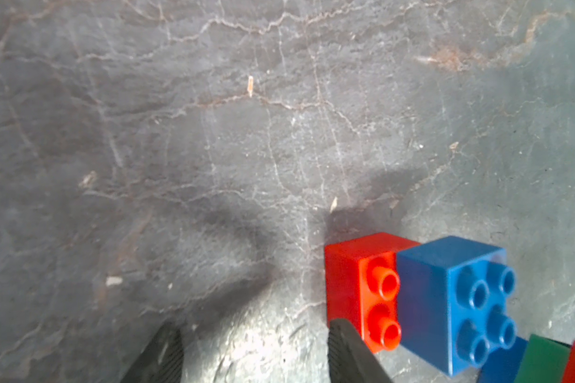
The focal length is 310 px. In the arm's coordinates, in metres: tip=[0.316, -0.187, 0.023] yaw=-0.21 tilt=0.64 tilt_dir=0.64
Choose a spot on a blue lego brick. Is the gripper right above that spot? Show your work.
Blue lego brick: at (459, 279)
Going straight down, the gripper lands at: (234, 323)
Error right in the image ≈ 0.061 m
Error up in the image ≈ 0.016 m
Image right, in the arm's axes = (cos(yaw), sin(yaw)) = (cos(-0.21), sin(-0.21)) = (0.978, -0.208)
Image up, in the arm's axes = (-sin(yaw), cos(yaw)) = (0.208, 0.978)
Move = error right × image right + error up × image up = 0.061 × (0.978, -0.208) + 0.016 × (0.208, 0.978) = (0.063, 0.003) m
Goal = tip + move = (0.316, -0.187) + (0.063, 0.003) = (0.379, -0.184) m
Length of the move = √(0.063² + 0.003²) = 0.063 m
Lined up (within 0.02 m)? 0.063 ≥ 0.02, so no
